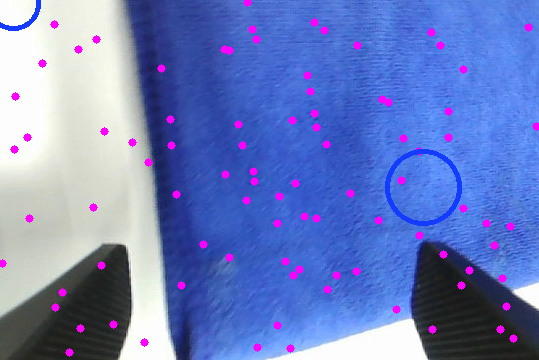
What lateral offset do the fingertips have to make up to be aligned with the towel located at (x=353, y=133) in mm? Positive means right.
29
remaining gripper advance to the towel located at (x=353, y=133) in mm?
57
